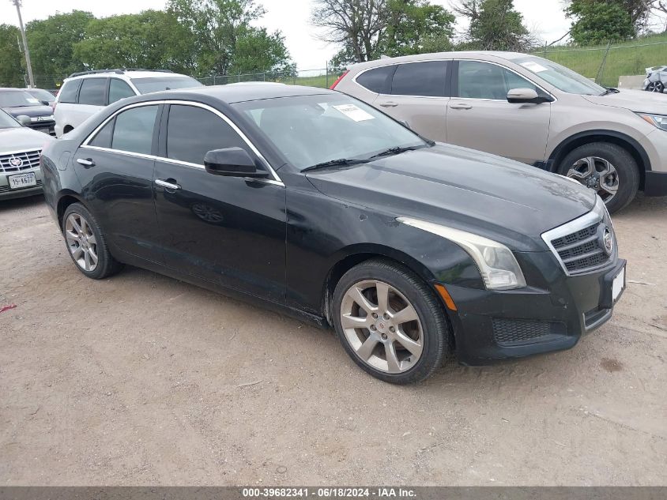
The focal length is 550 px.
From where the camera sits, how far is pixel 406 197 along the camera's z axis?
301cm

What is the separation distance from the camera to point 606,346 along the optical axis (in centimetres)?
341

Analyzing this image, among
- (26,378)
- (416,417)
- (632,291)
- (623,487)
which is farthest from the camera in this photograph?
(632,291)

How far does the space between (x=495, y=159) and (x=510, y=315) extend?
60.2 inches

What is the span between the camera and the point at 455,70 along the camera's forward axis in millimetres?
6755

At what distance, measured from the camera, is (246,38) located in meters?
52.0

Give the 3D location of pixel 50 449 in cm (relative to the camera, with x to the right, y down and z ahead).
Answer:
(-144, 101, 277)

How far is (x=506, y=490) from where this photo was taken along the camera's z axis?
237 cm

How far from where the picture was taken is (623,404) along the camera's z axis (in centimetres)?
287

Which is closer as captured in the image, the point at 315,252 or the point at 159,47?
the point at 315,252

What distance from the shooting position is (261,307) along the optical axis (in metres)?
3.69

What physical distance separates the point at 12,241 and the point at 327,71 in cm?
1802

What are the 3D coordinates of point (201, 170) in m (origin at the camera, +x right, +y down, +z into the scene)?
(-0.90, -0.54, 3.72)

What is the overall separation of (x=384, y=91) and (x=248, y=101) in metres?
3.81

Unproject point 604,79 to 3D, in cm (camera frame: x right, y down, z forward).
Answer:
(1037, -652, 2085)

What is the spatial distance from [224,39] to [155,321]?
57.1m

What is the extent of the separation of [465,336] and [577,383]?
2.67ft

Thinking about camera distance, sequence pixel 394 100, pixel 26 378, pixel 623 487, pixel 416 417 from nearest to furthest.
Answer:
1. pixel 623 487
2. pixel 416 417
3. pixel 26 378
4. pixel 394 100

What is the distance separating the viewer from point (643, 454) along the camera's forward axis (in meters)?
2.51

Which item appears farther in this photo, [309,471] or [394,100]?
[394,100]

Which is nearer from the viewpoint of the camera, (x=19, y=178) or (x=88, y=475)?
(x=88, y=475)

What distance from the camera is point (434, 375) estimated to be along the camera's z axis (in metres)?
3.22

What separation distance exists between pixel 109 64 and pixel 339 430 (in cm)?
6533
